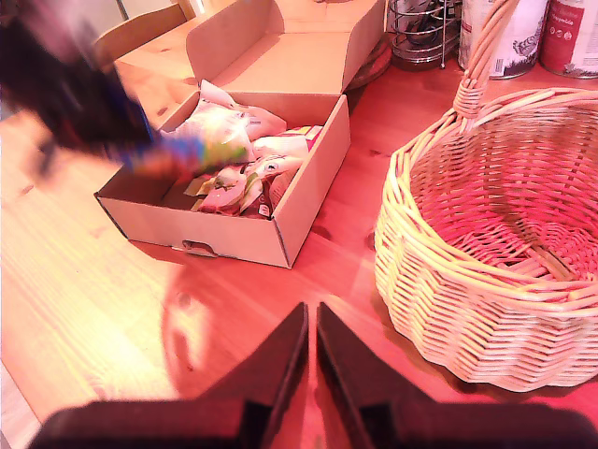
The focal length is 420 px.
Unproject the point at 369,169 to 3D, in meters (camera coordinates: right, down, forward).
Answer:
(0.072, -0.064, 0.473)

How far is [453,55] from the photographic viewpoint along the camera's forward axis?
0.603m

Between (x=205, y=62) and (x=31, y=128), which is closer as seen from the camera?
(x=205, y=62)

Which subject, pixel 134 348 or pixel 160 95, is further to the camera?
pixel 160 95

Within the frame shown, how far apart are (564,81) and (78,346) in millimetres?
612

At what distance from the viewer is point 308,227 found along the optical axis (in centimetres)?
41.5

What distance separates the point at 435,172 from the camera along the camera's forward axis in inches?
12.68

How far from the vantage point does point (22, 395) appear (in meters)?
0.350

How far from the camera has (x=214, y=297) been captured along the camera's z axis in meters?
0.386

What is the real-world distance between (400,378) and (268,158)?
1.185 feet

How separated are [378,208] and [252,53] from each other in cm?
32.5

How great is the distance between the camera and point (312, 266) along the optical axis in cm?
39.2

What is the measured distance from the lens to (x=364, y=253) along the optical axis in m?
0.392

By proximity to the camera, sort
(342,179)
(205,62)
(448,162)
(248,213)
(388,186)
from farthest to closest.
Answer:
(205,62) → (342,179) → (248,213) → (448,162) → (388,186)

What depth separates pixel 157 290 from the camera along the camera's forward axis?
1.323 ft

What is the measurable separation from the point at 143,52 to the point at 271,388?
0.892m

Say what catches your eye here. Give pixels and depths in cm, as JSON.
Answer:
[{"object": "box", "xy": [234, 228], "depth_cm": 36.2}]

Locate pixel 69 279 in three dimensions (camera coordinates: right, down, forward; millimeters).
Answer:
(-241, 53, 434)
